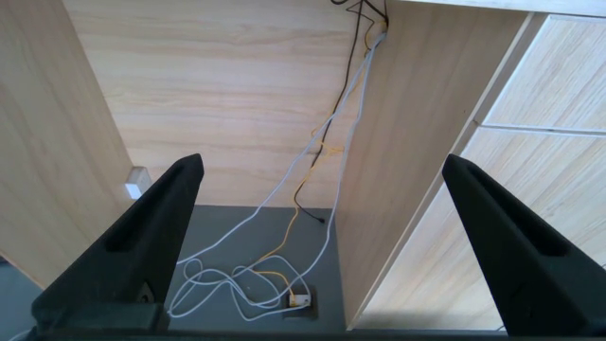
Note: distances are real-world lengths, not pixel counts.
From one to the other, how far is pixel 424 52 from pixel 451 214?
0.883 ft

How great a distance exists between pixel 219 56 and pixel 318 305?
79.5 centimetres

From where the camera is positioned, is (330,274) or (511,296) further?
(330,274)

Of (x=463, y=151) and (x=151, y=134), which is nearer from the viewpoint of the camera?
(x=463, y=151)

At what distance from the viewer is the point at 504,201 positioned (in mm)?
103

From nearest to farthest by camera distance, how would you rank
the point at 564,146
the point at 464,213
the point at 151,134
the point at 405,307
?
1. the point at 464,213
2. the point at 564,146
3. the point at 405,307
4. the point at 151,134

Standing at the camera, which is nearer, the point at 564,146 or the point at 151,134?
the point at 564,146

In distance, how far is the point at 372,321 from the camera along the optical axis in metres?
0.857

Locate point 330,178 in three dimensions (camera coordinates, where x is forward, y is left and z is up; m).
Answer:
(1.125, -0.097, 0.005)

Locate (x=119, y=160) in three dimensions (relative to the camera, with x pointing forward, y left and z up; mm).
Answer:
(986, 567, 62)

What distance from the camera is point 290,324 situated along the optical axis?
0.996m

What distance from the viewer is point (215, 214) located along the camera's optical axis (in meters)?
1.208

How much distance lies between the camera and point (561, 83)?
1.080 ft

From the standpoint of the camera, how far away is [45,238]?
712 millimetres

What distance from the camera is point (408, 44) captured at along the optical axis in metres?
0.595

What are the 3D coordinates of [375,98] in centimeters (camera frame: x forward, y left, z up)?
(77.2, -17.5, 19.7)

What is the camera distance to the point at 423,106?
0.523 m

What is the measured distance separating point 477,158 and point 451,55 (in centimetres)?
15.2

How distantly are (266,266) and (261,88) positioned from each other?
1.930ft

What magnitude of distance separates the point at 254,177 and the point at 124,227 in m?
1.046

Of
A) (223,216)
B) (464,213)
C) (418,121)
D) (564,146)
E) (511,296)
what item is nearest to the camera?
(511,296)

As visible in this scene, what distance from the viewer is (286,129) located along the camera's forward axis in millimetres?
971

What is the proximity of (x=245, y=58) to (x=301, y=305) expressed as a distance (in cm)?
75.1
